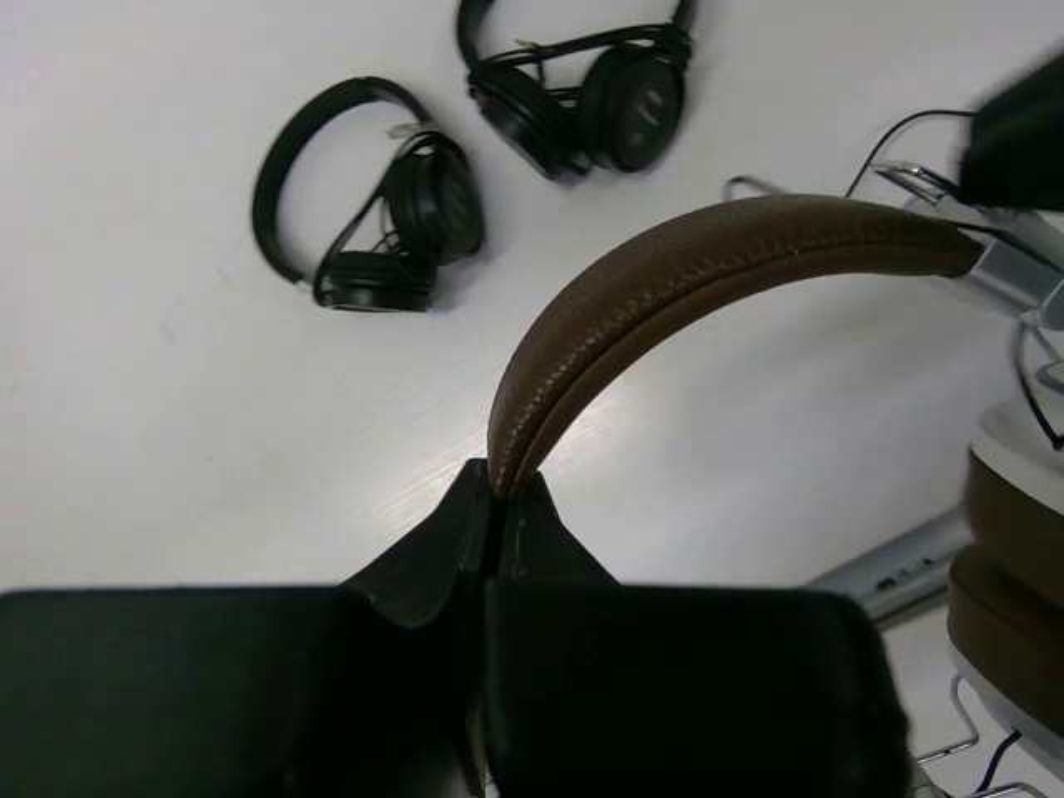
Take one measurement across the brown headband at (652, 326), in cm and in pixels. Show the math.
Physical size ≈ 7.7 cm
Opposite edges: (493, 404), (892, 209)
Apparent size = √((892 - 493)² + (404 - 209)²) = 444 px
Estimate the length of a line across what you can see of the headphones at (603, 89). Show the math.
Physical size ≈ 12.4 cm
Opposite edges: (471, 89), (684, 89)
Apparent size = 684 - 471 = 213 px
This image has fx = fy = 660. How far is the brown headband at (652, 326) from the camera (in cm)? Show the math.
Depth = focal length × physical size / apparent size = 660 × 7.7 / 444 = 11.4 cm
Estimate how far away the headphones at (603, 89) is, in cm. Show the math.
Depth = focal length × physical size / apparent size = 660 × 12.4 / 213 = 38.4 cm
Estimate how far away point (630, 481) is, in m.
0.411
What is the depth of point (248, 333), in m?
0.474
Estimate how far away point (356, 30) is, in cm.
45.4
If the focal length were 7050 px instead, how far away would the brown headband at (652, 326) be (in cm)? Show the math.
Depth = focal length × physical size / apparent size = 7050 × 7.7 / 444 = 122.3 cm
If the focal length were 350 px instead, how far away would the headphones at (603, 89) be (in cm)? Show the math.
Depth = focal length × physical size / apparent size = 350 × 12.4 / 213 = 20.4 cm
